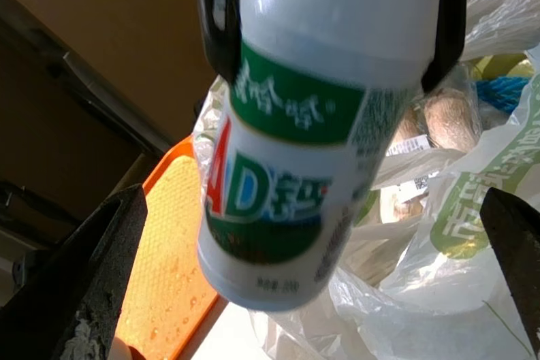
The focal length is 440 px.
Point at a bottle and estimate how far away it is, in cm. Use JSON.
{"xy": [339, 23], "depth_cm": 9.0}
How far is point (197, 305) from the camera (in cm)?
55.6
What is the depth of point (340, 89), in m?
0.096
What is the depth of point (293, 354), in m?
0.341
